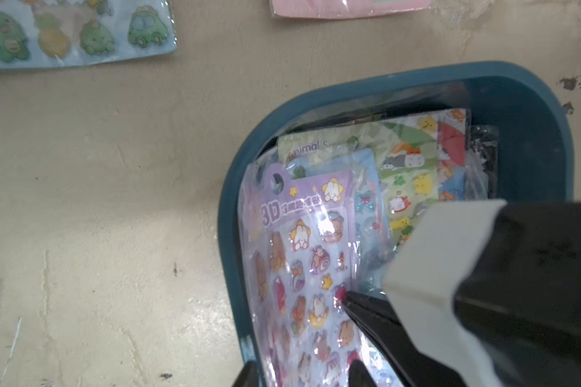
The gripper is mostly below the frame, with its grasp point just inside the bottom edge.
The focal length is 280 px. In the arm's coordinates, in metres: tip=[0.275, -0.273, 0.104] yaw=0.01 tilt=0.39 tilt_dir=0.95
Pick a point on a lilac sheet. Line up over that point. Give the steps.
Lilac sheet: at (309, 273)
Going straight down, the gripper lands at: (283, 302)
Gap right in the picture ~ 0.016 m
Gap up in the picture ~ 0.009 m
Picture right, in the arm's axes = (cos(yaw), sin(yaw)) = (cos(0.01), sin(0.01)) = (1.000, 0.010)
Picture up, in the arm's axes = (-sin(yaw), cos(yaw)) = (-0.010, 1.000)
Move = gap right * picture right + gap up * picture up = 0.016 * (1.000, 0.010) + 0.009 * (-0.010, 1.000) = (0.016, 0.009) m
New position = tip + move = (0.275, -0.273) + (0.016, 0.009) = (0.291, -0.264) m
Length of the move = sqrt(0.016**2 + 0.009**2) = 0.018 m
Already lined up (within 0.02 m)? 0.018 < 0.02, so yes
